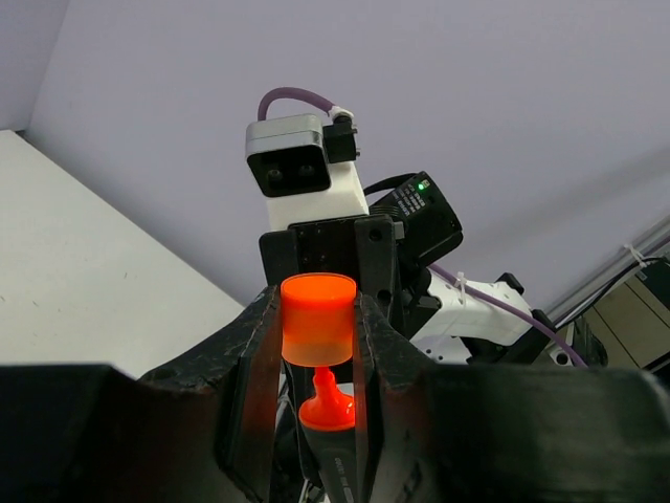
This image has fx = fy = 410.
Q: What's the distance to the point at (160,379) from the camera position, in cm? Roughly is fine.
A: Depth: 7 centimeters.
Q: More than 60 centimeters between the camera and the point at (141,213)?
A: yes
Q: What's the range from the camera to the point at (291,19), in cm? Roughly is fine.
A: About 65 centimeters.
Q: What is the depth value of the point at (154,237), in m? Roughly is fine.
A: Roughly 0.85 meters.
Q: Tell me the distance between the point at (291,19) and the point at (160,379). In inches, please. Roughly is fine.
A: Approximately 28 inches.
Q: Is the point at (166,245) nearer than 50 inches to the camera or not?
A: yes
